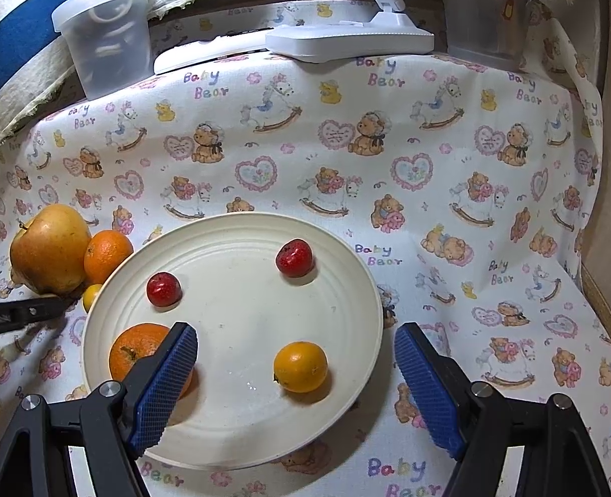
1. At what distance from the camera does the spot at pixel column 399, row 397 appear? Report lengths in centimeters. A rough figure will do. Write numbers in words.
Fifteen centimetres.
2. Q: distance between the spot at pixel column 441, row 29 and the spot at pixel column 168, row 397? Report lengths in centimeters. A rough figure will do. Write numbers in words.
Thirty-eight centimetres.
3. What's the depth of the spot at pixel column 159, row 71 in this frame? Report lengths in centimeters. A rough figure will do. Write numbers in words.
Twenty-three centimetres.
4. What's the depth of the spot at pixel column 441, row 29 in this frame? Report lengths in centimeters. A rough figure will do. Write numbers in words.
Twenty-five centimetres.
5. Does the spot at pixel column 89, row 48 sit beyond the 10 centimetres mark from the camera?
Yes.
